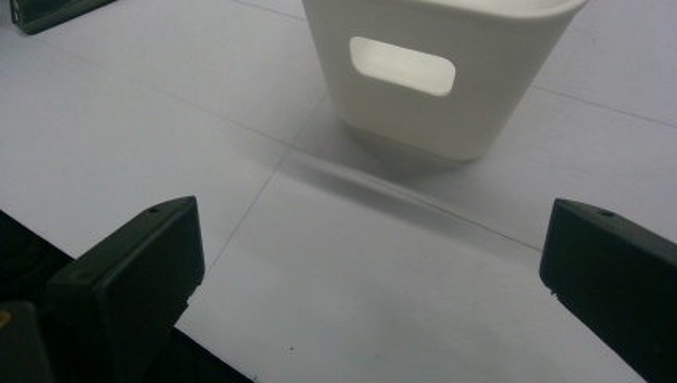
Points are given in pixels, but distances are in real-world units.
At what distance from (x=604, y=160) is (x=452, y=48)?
12.3cm

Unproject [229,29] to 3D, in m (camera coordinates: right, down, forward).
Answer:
(-0.077, -0.116, 0.247)

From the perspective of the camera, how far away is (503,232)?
0.168 metres

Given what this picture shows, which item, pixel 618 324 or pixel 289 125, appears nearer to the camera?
pixel 618 324

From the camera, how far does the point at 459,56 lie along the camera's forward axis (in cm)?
11.5

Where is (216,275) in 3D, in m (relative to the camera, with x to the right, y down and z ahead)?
(-0.060, 0.042, 0.173)

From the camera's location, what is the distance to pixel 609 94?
195 millimetres

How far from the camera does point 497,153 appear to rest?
0.186 meters

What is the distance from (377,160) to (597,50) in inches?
6.02

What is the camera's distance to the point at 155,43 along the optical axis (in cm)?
24.9

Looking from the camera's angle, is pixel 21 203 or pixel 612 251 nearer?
pixel 612 251

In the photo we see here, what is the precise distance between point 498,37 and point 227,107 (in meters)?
0.163

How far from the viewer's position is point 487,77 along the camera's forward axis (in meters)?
0.119

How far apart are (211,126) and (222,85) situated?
3.3cm

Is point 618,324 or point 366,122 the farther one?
point 366,122

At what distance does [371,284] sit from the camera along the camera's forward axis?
16.3cm

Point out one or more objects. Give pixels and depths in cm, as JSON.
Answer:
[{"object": "bin", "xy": [431, 72], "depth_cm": 21.0}]

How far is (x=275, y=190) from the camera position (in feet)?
0.621
